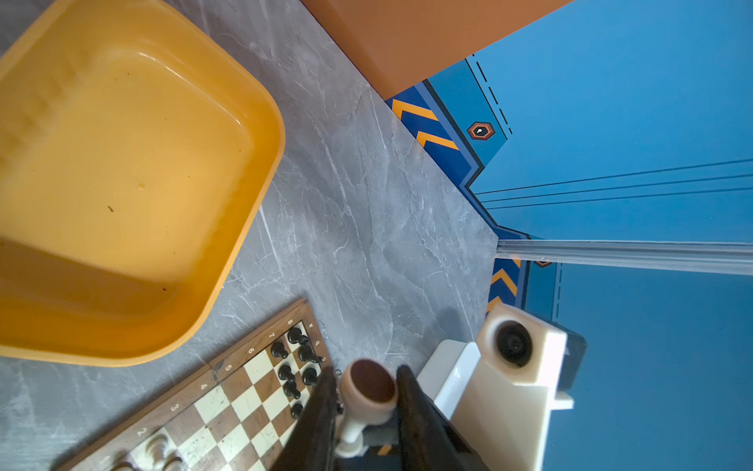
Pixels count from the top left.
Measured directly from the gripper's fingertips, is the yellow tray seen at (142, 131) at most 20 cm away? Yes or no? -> no
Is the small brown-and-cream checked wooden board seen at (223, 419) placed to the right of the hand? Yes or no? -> no
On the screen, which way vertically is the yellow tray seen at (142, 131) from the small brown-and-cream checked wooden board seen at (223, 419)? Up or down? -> up
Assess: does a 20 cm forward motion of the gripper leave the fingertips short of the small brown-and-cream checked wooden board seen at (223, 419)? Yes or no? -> no
